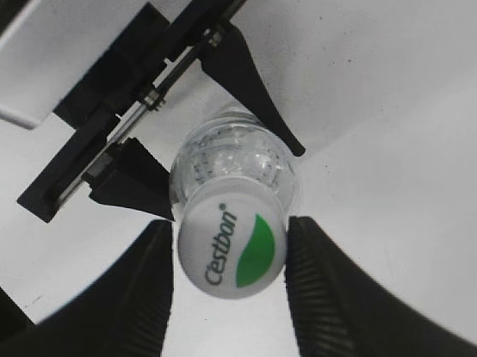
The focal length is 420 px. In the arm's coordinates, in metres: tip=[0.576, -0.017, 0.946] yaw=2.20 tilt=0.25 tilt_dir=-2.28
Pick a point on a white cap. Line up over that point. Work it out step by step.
White cap: at (231, 250)
Spot straight below the gripper: (230, 250)
Error right in the picture ≈ 0.001 m
Error up in the picture ≈ 0.003 m
Picture right, in the arm's axes = (cos(yaw), sin(yaw)) = (cos(2.20), sin(2.20)) = (-0.589, 0.808)
Picture up, in the arm's axes = (-sin(yaw), cos(yaw)) = (-0.808, -0.589)
Move = error right × picture right + error up × picture up = 0.001 × (-0.589, 0.808) + 0.003 × (-0.808, -0.589) = (-0.003, -0.001) m
Goal = tip + move = (0.576, -0.017) + (-0.003, -0.001) = (0.573, -0.018) m
Distance to move = √((-0.003)² + (-0.001)²) = 0.003 m
Lined up before the move (within 0.02 m)? 0.003 < 0.02, so yes
